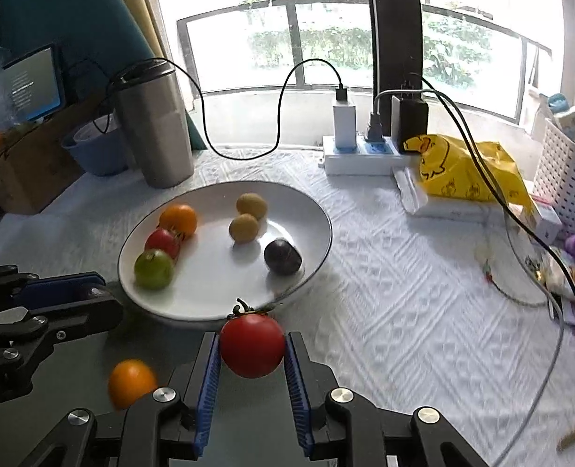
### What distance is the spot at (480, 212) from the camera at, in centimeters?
25.0 centimeters

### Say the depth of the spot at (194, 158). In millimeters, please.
429 millimeters

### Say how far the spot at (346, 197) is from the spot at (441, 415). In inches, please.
10.4 inches

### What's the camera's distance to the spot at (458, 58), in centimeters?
136.8 centimeters

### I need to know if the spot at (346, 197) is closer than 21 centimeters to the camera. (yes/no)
No

